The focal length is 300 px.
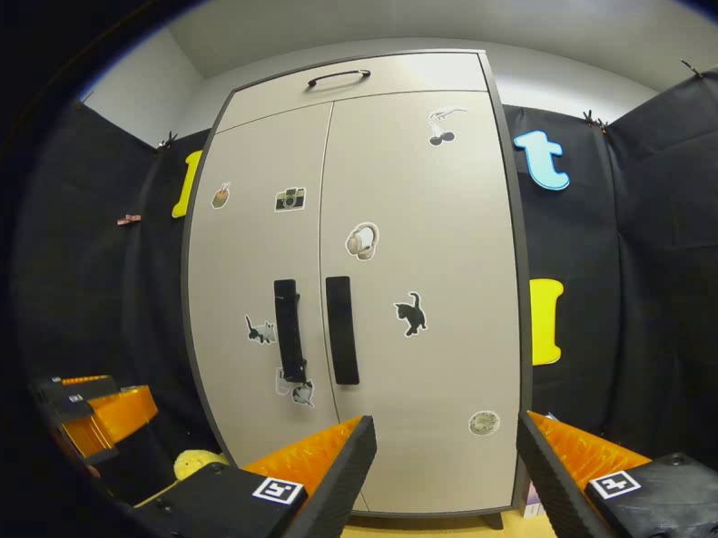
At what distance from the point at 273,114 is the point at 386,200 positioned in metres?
0.303

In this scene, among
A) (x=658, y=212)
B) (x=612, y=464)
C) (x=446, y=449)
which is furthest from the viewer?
(x=658, y=212)

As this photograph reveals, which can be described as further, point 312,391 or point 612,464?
point 312,391

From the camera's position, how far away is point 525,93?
0.801 meters

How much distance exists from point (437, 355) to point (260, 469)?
285mm

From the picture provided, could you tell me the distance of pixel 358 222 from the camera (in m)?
0.374

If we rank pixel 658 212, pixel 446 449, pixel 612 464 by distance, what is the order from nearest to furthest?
pixel 612 464
pixel 446 449
pixel 658 212

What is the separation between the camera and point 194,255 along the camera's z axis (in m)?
0.440

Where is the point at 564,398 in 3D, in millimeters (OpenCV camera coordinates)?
(637, 485, 674)

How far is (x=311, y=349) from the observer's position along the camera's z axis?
14.80 inches

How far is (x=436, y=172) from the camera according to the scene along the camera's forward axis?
35.3 centimetres

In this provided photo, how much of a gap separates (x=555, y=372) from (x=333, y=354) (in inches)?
30.01

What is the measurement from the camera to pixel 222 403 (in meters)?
0.412

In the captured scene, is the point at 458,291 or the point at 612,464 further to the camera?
the point at 458,291

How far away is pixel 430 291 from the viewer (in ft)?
1.120

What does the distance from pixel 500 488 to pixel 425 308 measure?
362 millimetres

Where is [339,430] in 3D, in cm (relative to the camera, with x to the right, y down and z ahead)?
(-1.6, 9.4, 13.1)

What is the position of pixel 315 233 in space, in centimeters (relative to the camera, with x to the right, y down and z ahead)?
(-6.0, -5.4, 38.8)

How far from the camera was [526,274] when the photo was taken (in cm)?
30.8

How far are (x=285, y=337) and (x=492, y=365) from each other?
265 millimetres

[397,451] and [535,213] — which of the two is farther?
[535,213]

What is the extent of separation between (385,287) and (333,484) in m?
0.287

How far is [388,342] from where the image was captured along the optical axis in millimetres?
350
